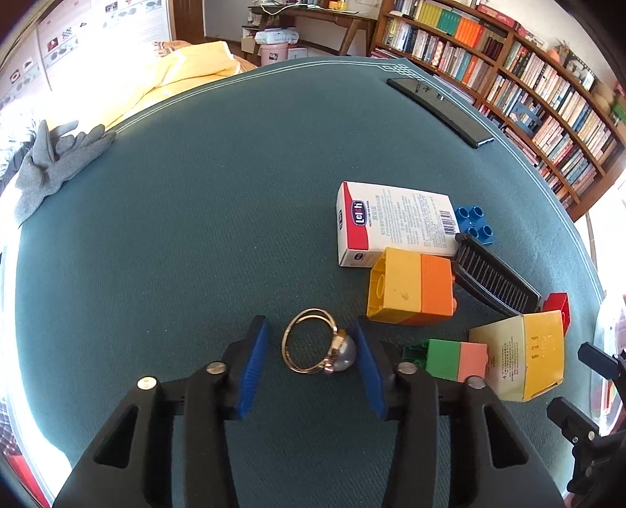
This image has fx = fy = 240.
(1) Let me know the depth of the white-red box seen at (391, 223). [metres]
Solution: I'd estimate 0.126 metres.
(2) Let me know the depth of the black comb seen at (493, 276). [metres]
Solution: I'd estimate 0.113 metres.
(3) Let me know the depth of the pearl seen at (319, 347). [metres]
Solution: I'd estimate 0.121 metres.
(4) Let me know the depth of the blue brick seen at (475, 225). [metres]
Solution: I'd estimate 0.138 metres.
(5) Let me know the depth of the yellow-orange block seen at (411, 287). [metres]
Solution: I'd estimate 0.106 metres.
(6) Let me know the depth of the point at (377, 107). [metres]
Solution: I'd estimate 0.227 metres.
